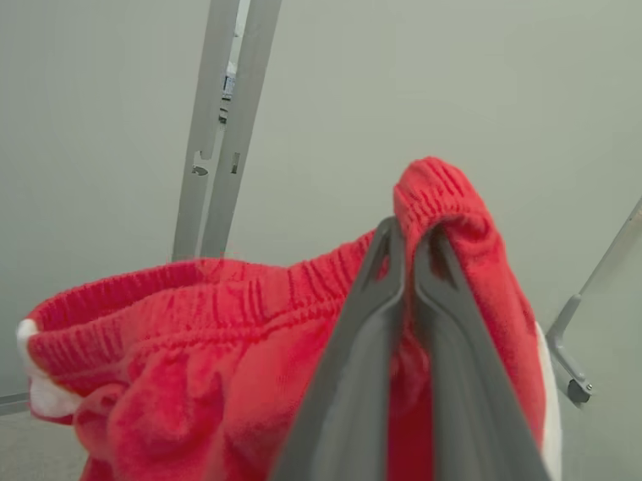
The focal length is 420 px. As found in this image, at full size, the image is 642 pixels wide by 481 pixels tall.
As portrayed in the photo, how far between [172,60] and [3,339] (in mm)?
466

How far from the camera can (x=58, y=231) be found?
596 mm

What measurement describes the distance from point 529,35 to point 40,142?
0.71 meters

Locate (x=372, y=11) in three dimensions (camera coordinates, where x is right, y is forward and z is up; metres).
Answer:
(0.070, 0.544, 0.319)

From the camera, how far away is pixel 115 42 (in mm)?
485

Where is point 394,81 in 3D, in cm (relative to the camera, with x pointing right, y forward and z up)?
(11.4, 61.7, 24.9)

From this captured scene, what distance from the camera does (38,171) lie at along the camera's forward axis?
54.2 cm

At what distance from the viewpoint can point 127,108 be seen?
532 millimetres

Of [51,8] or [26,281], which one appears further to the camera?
[26,281]

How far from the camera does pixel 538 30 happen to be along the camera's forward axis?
605 millimetres

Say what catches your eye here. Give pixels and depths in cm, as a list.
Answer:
- metal post (249, 87): 56.6 cm

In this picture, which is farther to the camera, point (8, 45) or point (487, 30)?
point (487, 30)

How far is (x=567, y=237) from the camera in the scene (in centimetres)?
93.7

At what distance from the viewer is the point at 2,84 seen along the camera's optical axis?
476mm

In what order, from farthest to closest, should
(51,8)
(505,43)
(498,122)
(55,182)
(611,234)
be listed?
(611,234)
(498,122)
(505,43)
(55,182)
(51,8)

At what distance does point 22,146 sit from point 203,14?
257 millimetres

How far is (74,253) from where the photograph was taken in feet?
2.04

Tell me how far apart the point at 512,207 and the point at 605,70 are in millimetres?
324
